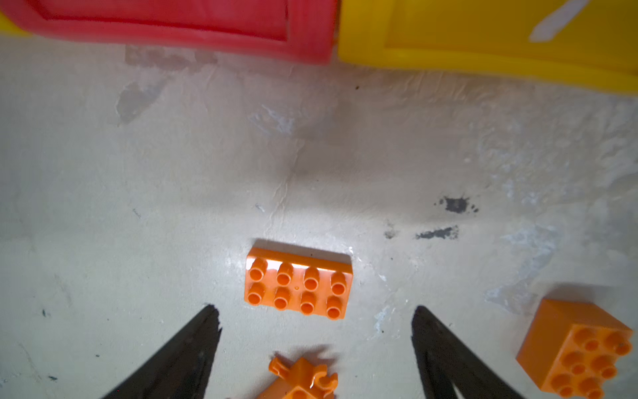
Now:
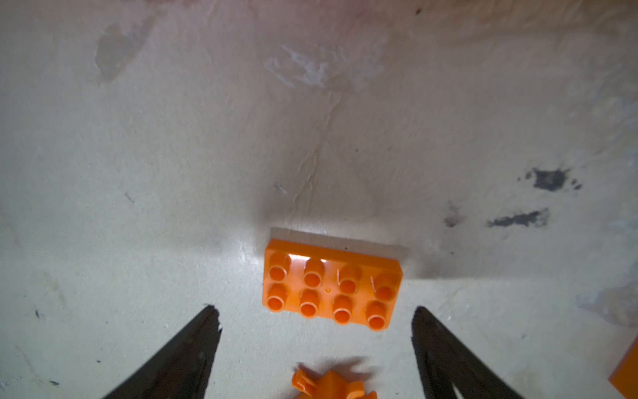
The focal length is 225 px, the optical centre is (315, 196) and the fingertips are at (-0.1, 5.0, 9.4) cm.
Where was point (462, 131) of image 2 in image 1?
[392, 169]
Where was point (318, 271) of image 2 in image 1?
[288, 272]
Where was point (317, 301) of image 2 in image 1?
[288, 297]
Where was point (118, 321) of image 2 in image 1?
[118, 318]
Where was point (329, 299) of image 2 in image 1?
[297, 294]
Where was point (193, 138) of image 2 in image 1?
[192, 168]
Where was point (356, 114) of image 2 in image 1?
[316, 155]
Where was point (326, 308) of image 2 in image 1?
[295, 302]
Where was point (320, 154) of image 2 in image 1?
[290, 183]
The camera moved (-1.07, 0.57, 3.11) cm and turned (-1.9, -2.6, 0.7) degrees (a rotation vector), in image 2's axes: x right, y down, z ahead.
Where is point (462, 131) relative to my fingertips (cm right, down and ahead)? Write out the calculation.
Same point in image 1: (392, 169)
Lens distortion: small
Without the rotation = (392, 169) rotated by (1.9, 2.6, -0.7) degrees = (404, 160)
Parallax in x = 404 - 462 = -58 px
Pixels from centre = 404 - 315 = 89 px
Depth = (focal length · move right - pixels from centre · move ahead) / parallax = (225 · (-1.07) - 89 · 3.11) / (-58) = (-240.75 - 276.79) / (-58) = -517.54 / (-58) = 8.9 cm
Right of the camera ≈ 5.9 cm
Down from the camera ≈ -2.4 cm
From the fingertips = (right, down, depth) - fingertips = (5.9, -2.4, 8.9) - (-0.1, 5.0, 9.4) = (6.0, -7.4, -0.5) cm
Is that point where the fingertips would close? no
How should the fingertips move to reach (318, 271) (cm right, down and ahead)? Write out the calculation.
Same point in image 1: (288, 272)
Lens distortion: small
Without the rotation = (288, 272) rotated by (1.9, 2.6, -0.7) degrees = (299, 264)
Parallax in x = 299 - 318 = -19 px
Pixels from centre = 299 - 315 = -16 px
Depth = (focal length · move right - pixels from centre · move ahead) / parallax = (225 · (-1.07) - (-16) · 3.11) / (-19) = (-240.75 - (-49.76)) / (-19) = -190.99 / (-19) = 10.1 cm
Right of the camera ≈ 0.2 cm
Down from the camera ≈ 3.1 cm
From the fingertips = (right, down, depth) - fingertips = (0.2, 3.1, 10.1) - (-0.1, 5.0, 9.4) = (0.3, -1.9, 0.7) cm
Is that point where the fingertips would close? maybe
